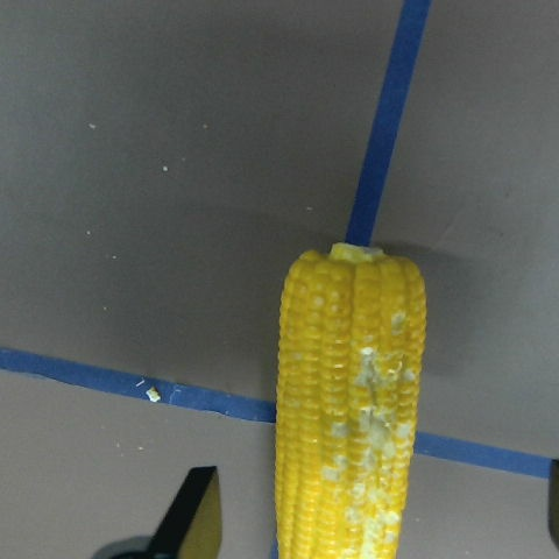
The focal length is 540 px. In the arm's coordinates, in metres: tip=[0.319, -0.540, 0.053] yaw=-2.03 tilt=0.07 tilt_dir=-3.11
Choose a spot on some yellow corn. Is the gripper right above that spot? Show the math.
Yellow corn: at (354, 396)
Spot straight below the gripper: (374, 442)
Offset right in the image ≈ -0.006 m
Offset up in the image ≈ 0.017 m
Image right, in the arm's axes = (cos(yaw), sin(yaw)) = (cos(-2.03), sin(-2.03)) = (-0.443, -0.896)
Image up, in the arm's axes = (-sin(yaw), cos(yaw)) = (0.896, -0.443)
Move = offset right * image right + offset up * image up = -0.006 * (-0.443, -0.896) + 0.017 * (0.896, -0.443) = (0.018, -0.002) m
Target = tip + move = (0.319, -0.540) + (0.018, -0.002) = (0.337, -0.542) m
Distance to move = sqrt(0.018^2 + (-0.002)^2) = 0.018 m
Lined up (within 0.02 m)? 0.018 < 0.02, so yes
